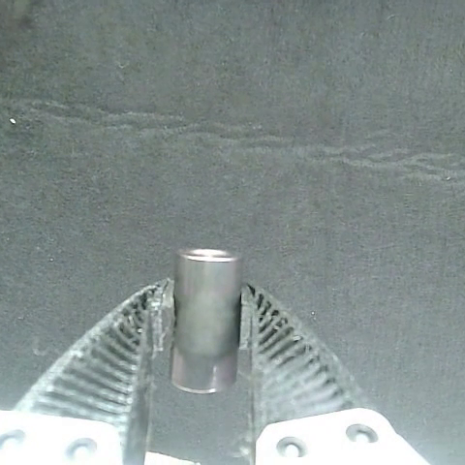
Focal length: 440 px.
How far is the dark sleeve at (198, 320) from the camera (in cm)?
13.1
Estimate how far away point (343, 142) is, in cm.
27.1
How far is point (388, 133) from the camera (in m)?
0.273
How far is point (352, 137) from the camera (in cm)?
27.1
